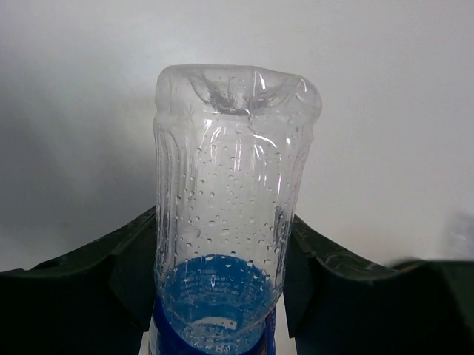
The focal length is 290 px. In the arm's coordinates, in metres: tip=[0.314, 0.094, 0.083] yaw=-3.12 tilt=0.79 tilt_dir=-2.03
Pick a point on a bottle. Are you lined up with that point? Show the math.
Bottle: pixel (234, 123)
Going straight down, the gripper lands at: (221, 212)
Gap right in the picture ≈ 0.001 m
Gap up in the picture ≈ 0.045 m
Picture right, in the arm's axes = (cos(yaw), sin(yaw)) = (cos(-3.12), sin(-3.12)) = (-1.000, -0.022)
Picture up, in the arm's axes = (-sin(yaw), cos(yaw)) = (0.022, -1.000)
Move = gap right · picture right + gap up · picture up = 0.001 · (-1.000, -0.022) + 0.045 · (0.022, -1.000) = (0.000, -0.045) m
Target = tip + move = (0.314, 0.094) + (0.000, -0.045) = (0.314, 0.049) m
Distance to move = √(0.000² + (-0.045)²) = 0.045 m
Lined up (within 0.02 m)? 0.045 ≥ 0.02, so no
